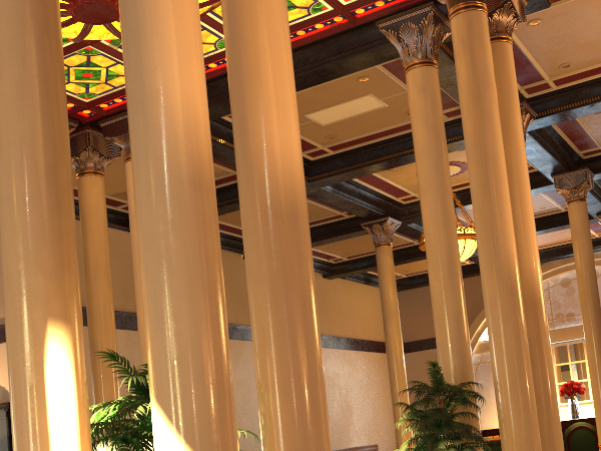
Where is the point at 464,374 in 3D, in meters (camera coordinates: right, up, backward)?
(1.70, -1.51, -8.73)

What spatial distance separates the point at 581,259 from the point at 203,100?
42.7ft

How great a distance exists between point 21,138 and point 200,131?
94cm

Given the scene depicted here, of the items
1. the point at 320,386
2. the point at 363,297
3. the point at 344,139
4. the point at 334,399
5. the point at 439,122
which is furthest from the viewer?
the point at 363,297

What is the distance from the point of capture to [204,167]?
12.6ft

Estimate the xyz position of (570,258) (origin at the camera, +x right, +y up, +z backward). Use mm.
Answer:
(7601, -909, -24225)

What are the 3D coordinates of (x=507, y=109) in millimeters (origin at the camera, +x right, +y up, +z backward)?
(2087, 1154, -8986)

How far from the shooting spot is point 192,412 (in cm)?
349

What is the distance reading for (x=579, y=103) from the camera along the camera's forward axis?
1286cm

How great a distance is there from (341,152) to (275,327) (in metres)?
10.5

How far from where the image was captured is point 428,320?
2638cm

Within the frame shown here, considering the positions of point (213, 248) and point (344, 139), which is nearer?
point (213, 248)

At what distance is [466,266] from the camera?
25.2 meters

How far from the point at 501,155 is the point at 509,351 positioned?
1824 millimetres

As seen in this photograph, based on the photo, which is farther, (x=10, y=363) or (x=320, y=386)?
(x=320, y=386)

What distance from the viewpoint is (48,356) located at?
3978 millimetres

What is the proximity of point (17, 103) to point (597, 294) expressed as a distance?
43.4 ft

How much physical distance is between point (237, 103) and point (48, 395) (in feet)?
5.75

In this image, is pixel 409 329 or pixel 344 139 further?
pixel 409 329

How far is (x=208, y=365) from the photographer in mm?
3568

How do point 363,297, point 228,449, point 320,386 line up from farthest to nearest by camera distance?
point 363,297 > point 320,386 > point 228,449

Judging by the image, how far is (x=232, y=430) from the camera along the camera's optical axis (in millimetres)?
3580

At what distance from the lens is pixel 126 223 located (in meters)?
16.8
